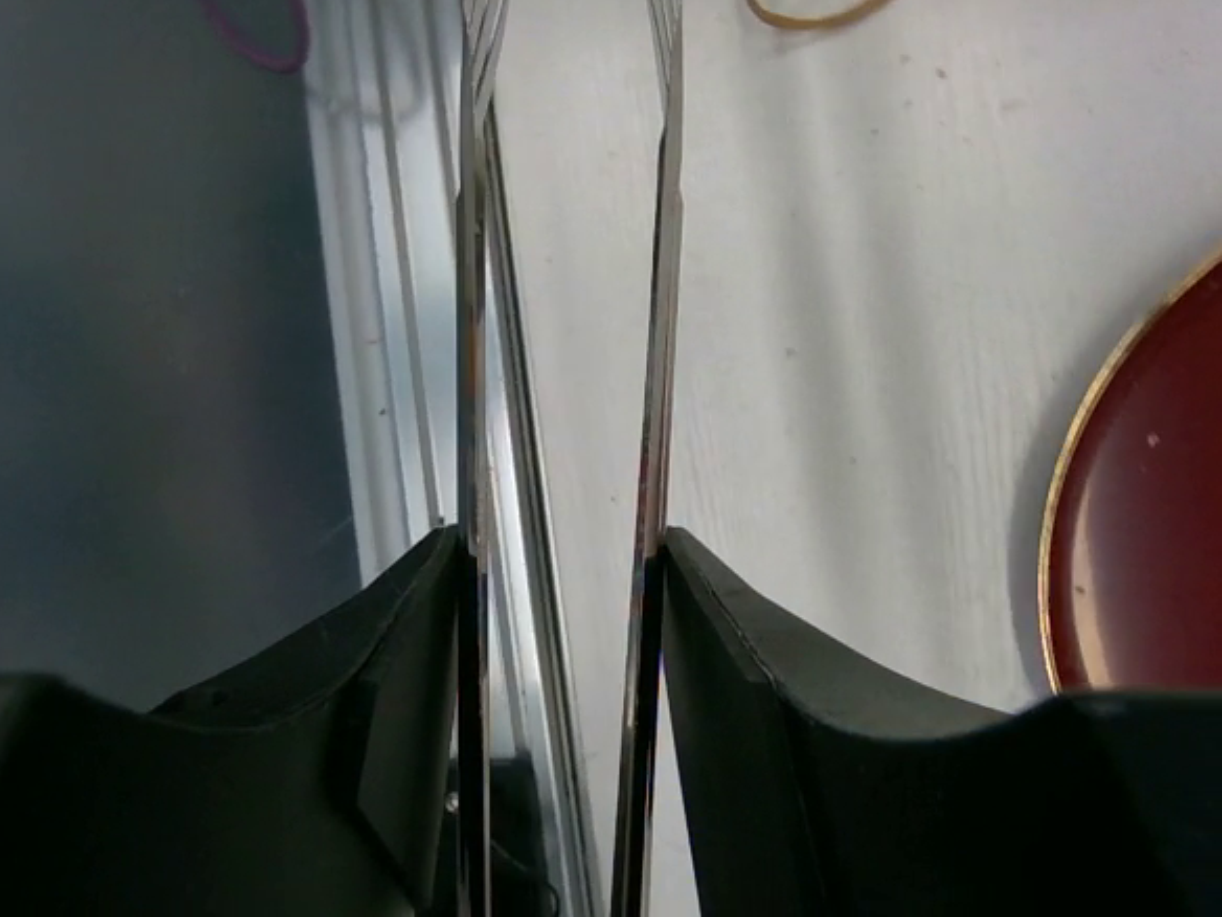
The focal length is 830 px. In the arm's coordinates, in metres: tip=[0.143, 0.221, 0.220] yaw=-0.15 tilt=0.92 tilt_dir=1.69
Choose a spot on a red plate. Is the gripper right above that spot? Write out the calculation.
Red plate: pixel (1130, 539)
Where the gripper would land: (729, 467)
Error right in the picture ≈ 0.147 m
Error up in the picture ≈ -0.022 m
Picture right, in the arm's axes = (cos(yaw), sin(yaw)) = (cos(-0.15), sin(-0.15)) = (0.989, -0.149)
Picture up, in the arm's axes = (-sin(yaw), cos(yaw)) = (0.149, 0.989)
Move = error right × picture right + error up × picture up = 0.147 × (0.989, -0.149) + (-0.022) × (0.149, 0.989) = (0.142, -0.044) m
Target = tip + move = (0.143, 0.221) + (0.142, -0.044) = (0.285, 0.177) m
Length of the move = √(0.142² + (-0.044)²) = 0.149 m
Lined up (within 0.02 m)? 0.149 ≥ 0.02, so no
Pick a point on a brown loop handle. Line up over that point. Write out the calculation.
Brown loop handle: pixel (871, 5)
Where the gripper would land: (729, 467)
Error right in the picture ≈ 0.057 m
Error up in the picture ≈ 0.187 m
Picture right, in the arm's axes = (cos(yaw), sin(yaw)) = (cos(-0.15), sin(-0.15)) = (0.989, -0.149)
Picture up, in the arm's axes = (-sin(yaw), cos(yaw)) = (0.149, 0.989)
Move = error right × picture right + error up × picture up = 0.057 × (0.989, -0.149) + 0.187 × (0.149, 0.989) = (0.084, 0.176) m
Target = tip + move = (0.143, 0.221) + (0.084, 0.176) = (0.227, 0.397) m
Length of the move = √(0.084² + 0.176²) = 0.195 m
Lined up before moving (within 0.02 m)? 0.195 ≥ 0.02, so no
